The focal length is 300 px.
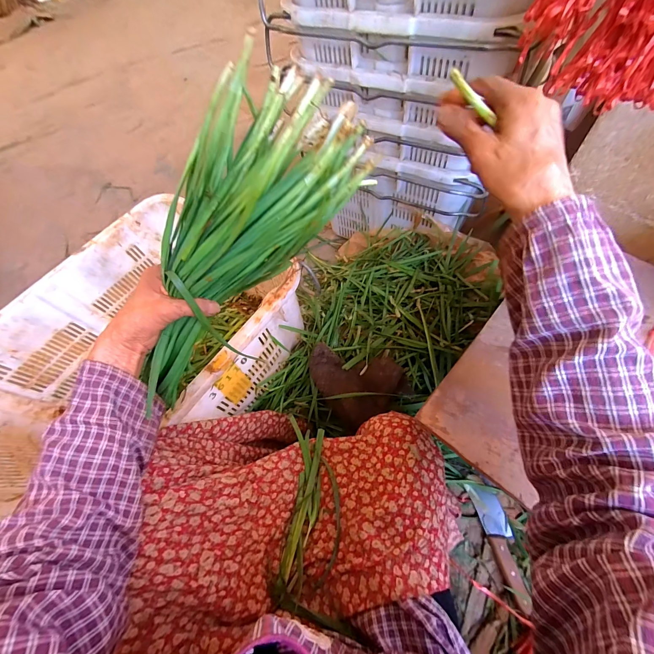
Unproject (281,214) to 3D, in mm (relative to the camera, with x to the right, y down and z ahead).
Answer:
(-43, -108, 287)

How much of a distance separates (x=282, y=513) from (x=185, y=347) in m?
0.28

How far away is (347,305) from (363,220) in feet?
1.14

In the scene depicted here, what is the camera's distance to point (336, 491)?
44.3cm

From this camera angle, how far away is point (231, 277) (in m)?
0.33

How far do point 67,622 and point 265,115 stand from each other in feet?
1.38

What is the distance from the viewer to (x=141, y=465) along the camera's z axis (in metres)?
0.32

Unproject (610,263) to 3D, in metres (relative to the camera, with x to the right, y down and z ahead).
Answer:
(0.199, -0.045, 0.211)

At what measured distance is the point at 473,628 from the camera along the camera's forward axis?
22.41 inches

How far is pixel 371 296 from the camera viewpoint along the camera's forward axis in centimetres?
77.1

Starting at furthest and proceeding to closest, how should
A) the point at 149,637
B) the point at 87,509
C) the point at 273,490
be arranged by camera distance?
the point at 273,490 > the point at 149,637 > the point at 87,509

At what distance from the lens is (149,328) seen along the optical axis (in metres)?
0.32

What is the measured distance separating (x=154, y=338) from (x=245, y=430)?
0.918ft

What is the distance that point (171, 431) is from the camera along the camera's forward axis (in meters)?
0.44

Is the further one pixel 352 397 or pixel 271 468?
pixel 352 397

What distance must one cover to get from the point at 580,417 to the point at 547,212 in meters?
0.15

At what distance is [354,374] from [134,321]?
1.480 ft

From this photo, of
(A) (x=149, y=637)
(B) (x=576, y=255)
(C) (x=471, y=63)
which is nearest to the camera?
(B) (x=576, y=255)

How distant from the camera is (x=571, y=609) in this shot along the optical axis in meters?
0.19

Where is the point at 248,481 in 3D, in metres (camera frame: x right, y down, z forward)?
(-0.106, 0.209, 0.404)

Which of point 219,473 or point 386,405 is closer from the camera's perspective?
point 219,473

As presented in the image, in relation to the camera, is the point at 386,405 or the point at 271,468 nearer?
the point at 271,468

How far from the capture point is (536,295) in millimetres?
221
